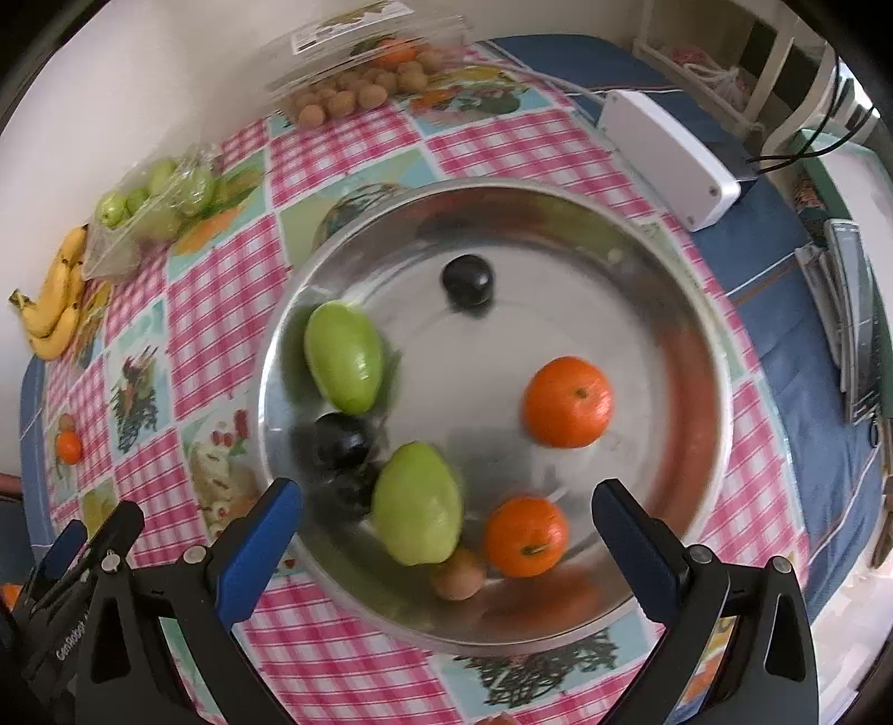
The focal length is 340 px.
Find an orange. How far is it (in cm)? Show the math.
Pixel: (569, 399)
Endpoints: (568, 356), (568, 447)
Apparent size = 447 − 356 = 91 px
Real size ≈ 3.8 cm
Distance from the camera = focal length × real size / apparent size = 340 × 3.8 / 91 = 14.2 cm
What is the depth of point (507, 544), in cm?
12.9
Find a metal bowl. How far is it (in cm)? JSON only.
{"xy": [584, 285], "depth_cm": 16.9}
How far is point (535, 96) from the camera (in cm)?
20.6
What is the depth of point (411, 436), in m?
0.169
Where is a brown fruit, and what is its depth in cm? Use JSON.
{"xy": [460, 577], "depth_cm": 13.2}
